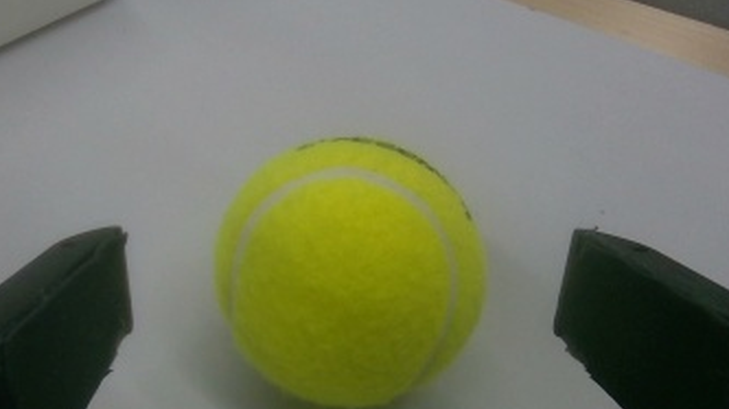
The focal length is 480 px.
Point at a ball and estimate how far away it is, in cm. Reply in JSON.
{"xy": [351, 272], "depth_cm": 9.5}
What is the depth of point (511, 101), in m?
0.219
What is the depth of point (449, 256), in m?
0.099
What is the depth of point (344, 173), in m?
0.102
